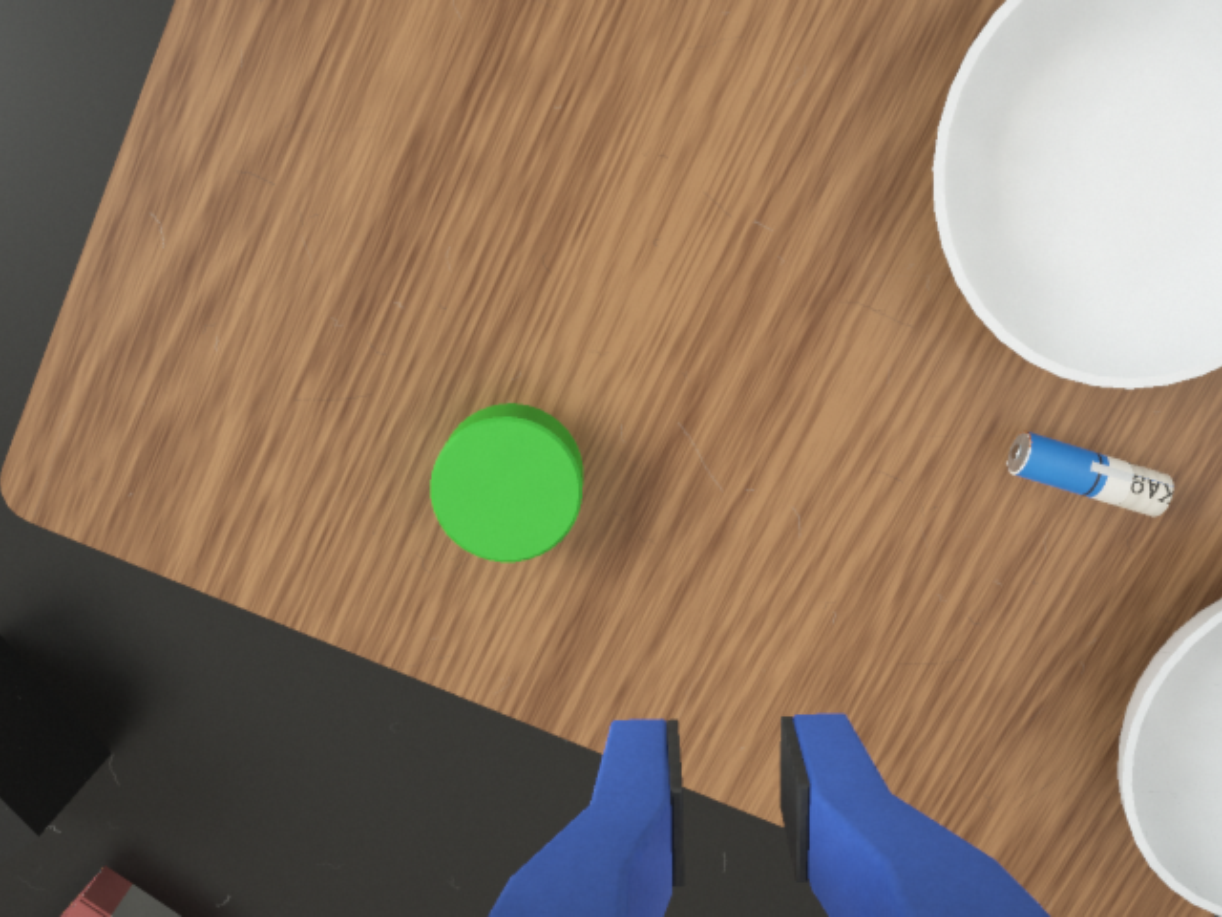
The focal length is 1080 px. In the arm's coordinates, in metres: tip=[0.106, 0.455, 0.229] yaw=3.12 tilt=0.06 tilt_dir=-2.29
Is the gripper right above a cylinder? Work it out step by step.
Cylinder: pixel (508, 484)
Spot straight below the gripper: (653, 436)
Gap right in the image ≈ -0.044 m
Gap up in the image ≈ -0.008 m
Image right, in the arm's axes = (cos(yaw), sin(yaw)) = (cos(3.12), sin(3.12)) = (-1.000, 0.022)
Image up, in the arm's axes = (-sin(yaw), cos(yaw)) = (-0.022, -1.000)
Move = gap right × image right + gap up × image up = -0.044 × (-1.000, 0.022) + (-0.008) × (-0.022, -1.000) = (0.044, 0.007) m
Goal = tip + move = (0.106, 0.455) + (0.044, 0.007) = (0.150, 0.462) m
Length of the move = √(0.044² + 0.007²) = 0.045 m
Lined up (within 0.02 m)? 0.045 ≥ 0.02, so no
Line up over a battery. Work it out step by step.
Battery: pixel (1091, 474)
Spot straight below the gripper: (653, 436)
Gap right in the image ≈ 0.135 m
Gap up in the image ≈ -0.013 m
Image right, in the arm's axes = (cos(yaw), sin(yaw)) = (cos(3.12), sin(3.12)) = (-1.000, 0.022)
Image up, in the arm's axes = (-sin(yaw), cos(yaw)) = (-0.022, -1.000)
Move = gap right × image right + gap up × image up = 0.135 × (-1.000, 0.022) + (-0.013) × (-0.022, -1.000) = (-0.135, 0.016) m
Goal = tip + move = (0.106, 0.455) + (-0.135, 0.016) = (-0.029, 0.471) m
Length of the move = √((-0.135)² + 0.016²) = 0.136 m
Lined up before the move (within 0.02 m)? 0.136 ≥ 0.02, so no
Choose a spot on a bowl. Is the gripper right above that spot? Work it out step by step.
Bowl: pixel (1148, 178)
Spot straight below the gripper: (653, 436)
Gap right in the image ≈ 0.150 m
Gap up in the image ≈ 0.075 m
Image right, in the arm's axes = (cos(yaw), sin(yaw)) = (cos(3.12), sin(3.12)) = (-1.000, 0.022)
Image up, in the arm's axes = (-sin(yaw), cos(yaw)) = (-0.022, -1.000)
Move = gap right × image right + gap up × image up = 0.150 × (-1.000, 0.022) + 0.075 × (-0.022, -1.000) = (-0.152, -0.072) m
Goal = tip + move = (0.106, 0.455) + (-0.152, -0.072) = (-0.046, 0.383) m
Length of the move = √((-0.152)² + (-0.072)²) = 0.168 m
Lined up (within 0.02 m)? 0.168 ≥ 0.02, so no
